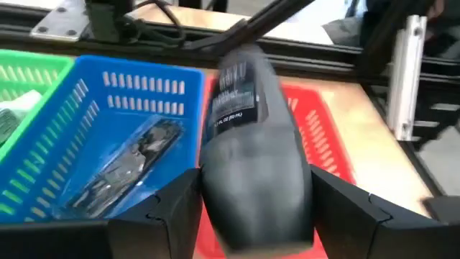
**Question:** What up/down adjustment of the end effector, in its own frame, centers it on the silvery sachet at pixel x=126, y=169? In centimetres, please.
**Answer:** 4.0 centimetres down

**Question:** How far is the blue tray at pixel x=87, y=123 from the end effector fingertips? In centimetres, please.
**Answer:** roughly 17.7 centimetres

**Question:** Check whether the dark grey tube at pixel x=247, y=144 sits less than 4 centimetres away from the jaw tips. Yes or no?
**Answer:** yes

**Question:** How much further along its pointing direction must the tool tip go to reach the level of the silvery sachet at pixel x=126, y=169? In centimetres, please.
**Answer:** roughly 7.5 centimetres

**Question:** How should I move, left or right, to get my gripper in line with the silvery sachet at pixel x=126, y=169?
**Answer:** left

